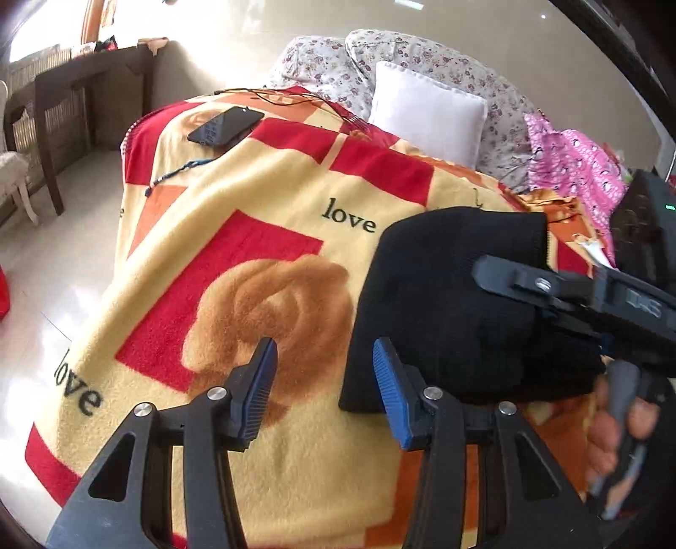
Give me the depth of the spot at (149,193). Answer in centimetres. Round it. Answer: Its depth is about 37 centimetres.
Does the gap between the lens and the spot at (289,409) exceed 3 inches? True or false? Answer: true
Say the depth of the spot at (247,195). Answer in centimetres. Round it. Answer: Its depth is about 23 centimetres.
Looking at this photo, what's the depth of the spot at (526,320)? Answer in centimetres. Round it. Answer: It's 10 centimetres away.
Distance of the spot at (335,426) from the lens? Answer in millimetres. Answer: 124 millimetres, roughly.
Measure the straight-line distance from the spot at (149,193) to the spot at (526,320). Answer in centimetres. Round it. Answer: Looks like 52 centimetres.
